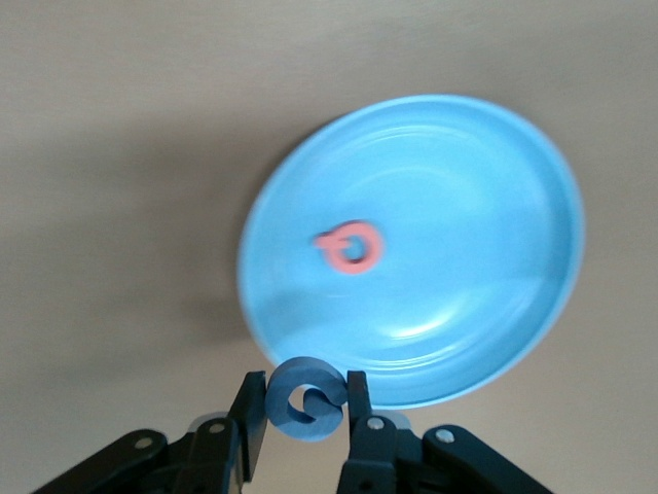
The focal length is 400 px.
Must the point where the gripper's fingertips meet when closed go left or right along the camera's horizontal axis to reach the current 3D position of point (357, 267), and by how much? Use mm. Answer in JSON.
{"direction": "right", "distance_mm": 26}

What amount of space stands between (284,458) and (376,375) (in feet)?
0.352

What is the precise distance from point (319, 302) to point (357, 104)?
11.9 centimetres

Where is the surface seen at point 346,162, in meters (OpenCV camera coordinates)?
(0.009, -0.047, 0.218)

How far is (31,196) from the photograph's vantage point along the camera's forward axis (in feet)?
0.695

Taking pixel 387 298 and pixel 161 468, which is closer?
pixel 161 468

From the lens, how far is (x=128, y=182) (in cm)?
21.5

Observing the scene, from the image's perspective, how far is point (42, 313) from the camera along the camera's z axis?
0.238 metres

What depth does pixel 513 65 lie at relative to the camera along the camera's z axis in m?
0.215

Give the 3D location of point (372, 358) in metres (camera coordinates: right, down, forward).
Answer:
(0.028, 0.075, 0.271)

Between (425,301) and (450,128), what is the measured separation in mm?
110

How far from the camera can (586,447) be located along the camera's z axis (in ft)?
1.124

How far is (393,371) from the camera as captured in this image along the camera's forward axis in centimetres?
27.4

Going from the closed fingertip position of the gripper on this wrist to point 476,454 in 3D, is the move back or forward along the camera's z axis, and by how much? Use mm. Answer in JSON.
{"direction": "back", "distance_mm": 63}

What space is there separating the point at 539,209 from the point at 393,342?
0.407ft

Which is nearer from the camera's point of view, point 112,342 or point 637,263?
point 112,342

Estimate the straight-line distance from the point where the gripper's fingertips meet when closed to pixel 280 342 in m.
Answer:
0.081

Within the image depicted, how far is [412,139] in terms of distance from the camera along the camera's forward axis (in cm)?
21.6

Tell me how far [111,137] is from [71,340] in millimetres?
132

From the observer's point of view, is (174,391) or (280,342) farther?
(174,391)

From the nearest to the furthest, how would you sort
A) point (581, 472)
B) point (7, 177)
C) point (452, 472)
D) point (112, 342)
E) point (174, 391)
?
point (452, 472) → point (7, 177) → point (112, 342) → point (174, 391) → point (581, 472)

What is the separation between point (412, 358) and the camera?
0.274 meters

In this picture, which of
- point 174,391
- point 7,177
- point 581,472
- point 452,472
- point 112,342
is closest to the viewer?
point 452,472

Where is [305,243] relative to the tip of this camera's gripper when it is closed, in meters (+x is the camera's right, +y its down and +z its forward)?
(-0.004, -0.063, 0.071)

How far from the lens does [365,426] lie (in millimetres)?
116

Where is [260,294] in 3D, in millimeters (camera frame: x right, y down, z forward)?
(-41, 27, 229)

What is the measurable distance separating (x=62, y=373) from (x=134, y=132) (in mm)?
166
